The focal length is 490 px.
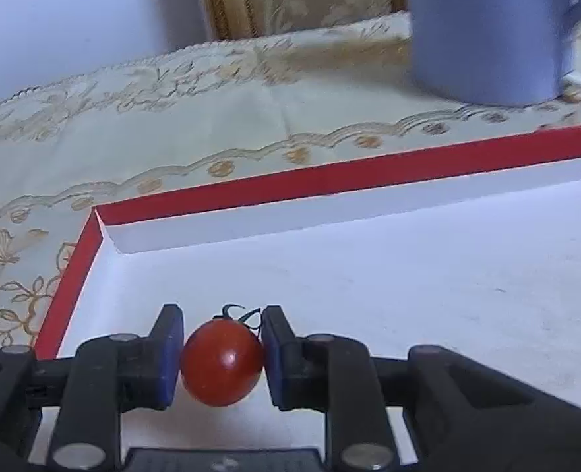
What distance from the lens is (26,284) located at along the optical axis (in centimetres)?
26.3

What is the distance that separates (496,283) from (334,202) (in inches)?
3.78

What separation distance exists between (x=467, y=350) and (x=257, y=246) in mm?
123

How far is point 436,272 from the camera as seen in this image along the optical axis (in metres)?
0.231

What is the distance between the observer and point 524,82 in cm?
34.5

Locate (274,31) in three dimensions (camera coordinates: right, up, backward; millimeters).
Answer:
(-23, 366, -830)

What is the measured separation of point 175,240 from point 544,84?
309mm

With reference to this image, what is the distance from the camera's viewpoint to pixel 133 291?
0.817 ft

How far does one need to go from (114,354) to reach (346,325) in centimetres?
13.7

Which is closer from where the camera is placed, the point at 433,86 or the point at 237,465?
the point at 237,465

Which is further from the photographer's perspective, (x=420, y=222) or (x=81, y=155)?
(x=81, y=155)

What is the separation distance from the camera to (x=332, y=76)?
44.6 cm

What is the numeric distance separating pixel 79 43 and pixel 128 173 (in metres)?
0.604

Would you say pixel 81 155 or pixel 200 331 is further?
pixel 81 155

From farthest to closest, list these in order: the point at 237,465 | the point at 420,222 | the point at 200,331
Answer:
the point at 420,222
the point at 200,331
the point at 237,465

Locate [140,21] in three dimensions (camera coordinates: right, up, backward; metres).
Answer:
(-0.273, 0.398, -0.820)

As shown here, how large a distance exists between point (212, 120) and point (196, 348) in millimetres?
308

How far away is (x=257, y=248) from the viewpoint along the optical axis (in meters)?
0.261

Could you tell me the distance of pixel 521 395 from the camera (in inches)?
3.09

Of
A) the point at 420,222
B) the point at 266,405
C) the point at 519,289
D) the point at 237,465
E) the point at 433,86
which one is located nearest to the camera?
the point at 237,465

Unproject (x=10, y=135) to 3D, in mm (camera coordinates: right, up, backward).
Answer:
(-299, 106, -460)

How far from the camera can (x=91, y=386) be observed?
78 mm

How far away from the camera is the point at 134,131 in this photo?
412 millimetres
